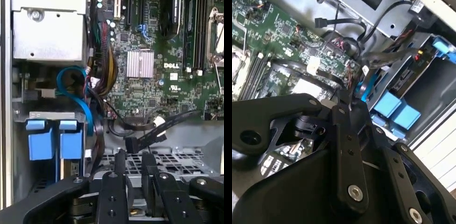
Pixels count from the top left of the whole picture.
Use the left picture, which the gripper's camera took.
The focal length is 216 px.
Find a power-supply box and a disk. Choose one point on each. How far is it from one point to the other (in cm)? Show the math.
Power-supply box: at (48, 33), depth ≈ 19.6 cm
Disk: at (42, 145), depth ≈ 21.3 cm
Difference across the image ≈ 10.7 cm
Depth difference = 21.3 − 19.6 = 1.7 cm
Total distance = √(difference across the image² + depth difference²) = √(10.7² + 1.7²) = 10.8 cm
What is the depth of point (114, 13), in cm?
33.1
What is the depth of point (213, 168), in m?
0.313
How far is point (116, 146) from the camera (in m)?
0.371
